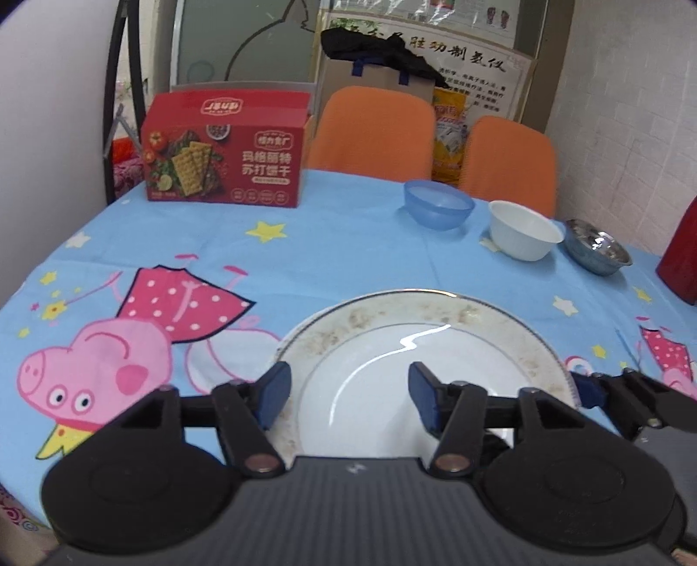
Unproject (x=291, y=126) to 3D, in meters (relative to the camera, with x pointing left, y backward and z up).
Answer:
(0.082, -0.344, 0.193)

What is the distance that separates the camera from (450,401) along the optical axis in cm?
10.4

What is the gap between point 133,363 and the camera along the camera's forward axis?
18.7 cm

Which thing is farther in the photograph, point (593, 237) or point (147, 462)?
point (593, 237)

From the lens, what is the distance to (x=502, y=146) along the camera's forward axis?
89.7 cm

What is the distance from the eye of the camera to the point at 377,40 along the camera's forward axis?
3.158ft

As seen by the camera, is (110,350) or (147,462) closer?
(147,462)

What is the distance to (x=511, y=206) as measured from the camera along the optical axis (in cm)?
43.6

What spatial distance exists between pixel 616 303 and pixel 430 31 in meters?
1.277

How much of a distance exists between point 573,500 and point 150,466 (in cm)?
8.4

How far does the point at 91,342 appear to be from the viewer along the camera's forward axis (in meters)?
0.187

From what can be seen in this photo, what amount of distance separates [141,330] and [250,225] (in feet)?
0.621

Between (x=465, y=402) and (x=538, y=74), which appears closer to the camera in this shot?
(x=465, y=402)

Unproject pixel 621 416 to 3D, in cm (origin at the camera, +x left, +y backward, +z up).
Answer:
(-13.5, -11.7, -6.5)

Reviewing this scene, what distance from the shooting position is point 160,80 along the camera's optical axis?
1.151 m

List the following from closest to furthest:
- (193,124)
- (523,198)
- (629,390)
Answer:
(629,390) → (193,124) → (523,198)

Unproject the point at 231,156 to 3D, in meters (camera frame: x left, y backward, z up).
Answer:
(0.160, -0.359, 0.166)

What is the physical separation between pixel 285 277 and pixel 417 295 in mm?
138

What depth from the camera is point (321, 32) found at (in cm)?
103.0

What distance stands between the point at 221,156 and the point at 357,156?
61.1cm

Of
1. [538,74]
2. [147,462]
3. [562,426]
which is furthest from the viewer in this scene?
[538,74]

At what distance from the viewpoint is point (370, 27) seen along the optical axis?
1021mm

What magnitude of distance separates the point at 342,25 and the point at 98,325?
4.595ft
